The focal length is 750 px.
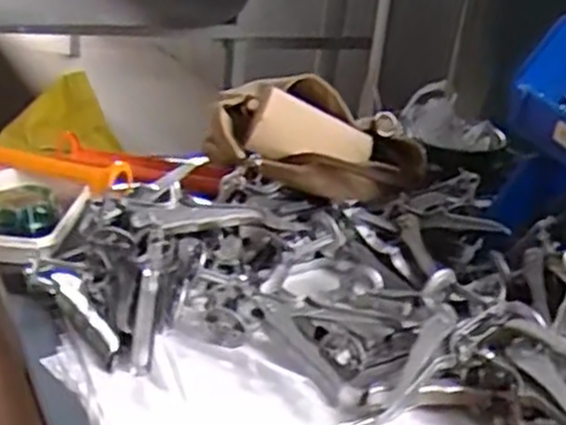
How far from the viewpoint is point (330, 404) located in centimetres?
59.7

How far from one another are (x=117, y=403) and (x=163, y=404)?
0.035m

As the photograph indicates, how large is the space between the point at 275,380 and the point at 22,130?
105.7cm

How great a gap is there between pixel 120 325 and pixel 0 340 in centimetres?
14.6

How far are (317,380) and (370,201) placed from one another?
12.28 inches

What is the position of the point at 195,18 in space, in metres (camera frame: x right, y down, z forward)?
(-0.171, -0.384, 1.514)

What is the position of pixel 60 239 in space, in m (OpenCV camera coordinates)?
(-0.224, 0.027, 0.773)

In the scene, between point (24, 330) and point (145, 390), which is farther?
point (24, 330)

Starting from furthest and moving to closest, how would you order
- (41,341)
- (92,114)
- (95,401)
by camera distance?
(92,114) → (41,341) → (95,401)

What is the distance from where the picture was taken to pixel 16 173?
81.6cm

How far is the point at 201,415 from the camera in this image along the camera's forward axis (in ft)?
1.907

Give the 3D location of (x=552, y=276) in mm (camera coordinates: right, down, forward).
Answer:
(251, 60, 685)

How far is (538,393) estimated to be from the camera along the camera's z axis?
548 millimetres

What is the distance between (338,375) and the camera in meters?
0.630

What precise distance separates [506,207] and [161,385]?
42.5 centimetres

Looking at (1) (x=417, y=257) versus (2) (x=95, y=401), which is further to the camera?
(1) (x=417, y=257)

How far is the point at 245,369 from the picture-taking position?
623mm

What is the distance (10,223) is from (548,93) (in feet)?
1.808

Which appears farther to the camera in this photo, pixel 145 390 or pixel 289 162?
pixel 289 162

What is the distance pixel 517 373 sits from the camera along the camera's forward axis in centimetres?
56.6

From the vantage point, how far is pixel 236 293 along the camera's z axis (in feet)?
2.274

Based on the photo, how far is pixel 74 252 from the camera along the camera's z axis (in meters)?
0.761

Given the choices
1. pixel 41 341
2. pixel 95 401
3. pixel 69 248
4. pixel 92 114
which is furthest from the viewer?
pixel 92 114
